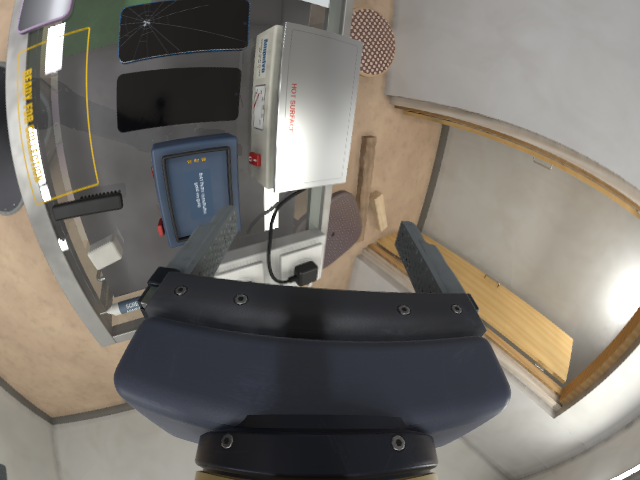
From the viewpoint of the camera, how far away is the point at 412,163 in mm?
1964

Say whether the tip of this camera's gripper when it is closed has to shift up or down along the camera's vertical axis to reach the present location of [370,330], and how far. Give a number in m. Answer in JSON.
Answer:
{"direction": "down", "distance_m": 0.035}

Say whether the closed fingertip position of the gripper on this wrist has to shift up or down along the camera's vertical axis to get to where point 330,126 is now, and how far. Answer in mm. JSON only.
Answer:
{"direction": "up", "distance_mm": 130}

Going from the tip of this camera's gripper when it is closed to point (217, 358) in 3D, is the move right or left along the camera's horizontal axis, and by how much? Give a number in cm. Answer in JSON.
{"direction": "left", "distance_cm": 2.4}

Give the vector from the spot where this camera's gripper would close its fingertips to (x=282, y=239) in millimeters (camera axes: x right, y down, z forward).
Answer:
(-63, 9, 251)

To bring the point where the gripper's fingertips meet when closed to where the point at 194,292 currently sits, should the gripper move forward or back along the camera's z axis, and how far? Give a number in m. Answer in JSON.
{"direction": "back", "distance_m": 0.095}

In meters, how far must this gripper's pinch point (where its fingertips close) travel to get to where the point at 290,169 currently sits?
0.142

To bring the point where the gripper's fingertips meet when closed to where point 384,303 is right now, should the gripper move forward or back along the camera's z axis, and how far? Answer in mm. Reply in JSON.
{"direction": "back", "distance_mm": 89}

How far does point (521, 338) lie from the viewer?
1.218 meters

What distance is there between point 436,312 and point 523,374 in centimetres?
180.1

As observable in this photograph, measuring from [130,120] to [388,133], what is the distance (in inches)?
67.62

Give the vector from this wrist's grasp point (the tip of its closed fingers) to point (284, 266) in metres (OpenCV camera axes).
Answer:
(-0.058, 0.054, 0.241)

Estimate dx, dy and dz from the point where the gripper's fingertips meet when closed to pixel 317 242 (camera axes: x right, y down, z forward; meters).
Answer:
(-0.003, 0.014, 0.273)

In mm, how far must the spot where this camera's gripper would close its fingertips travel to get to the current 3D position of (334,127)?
179

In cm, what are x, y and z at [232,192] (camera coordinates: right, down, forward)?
(-10.4, -5.6, 27.6)

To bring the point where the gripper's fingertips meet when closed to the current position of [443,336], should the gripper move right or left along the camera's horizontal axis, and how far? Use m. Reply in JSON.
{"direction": "right", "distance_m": 0.039}

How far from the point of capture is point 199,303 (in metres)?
0.066

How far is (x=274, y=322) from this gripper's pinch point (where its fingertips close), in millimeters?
105

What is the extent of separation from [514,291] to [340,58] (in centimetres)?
240.7

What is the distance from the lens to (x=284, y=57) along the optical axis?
0.203 m
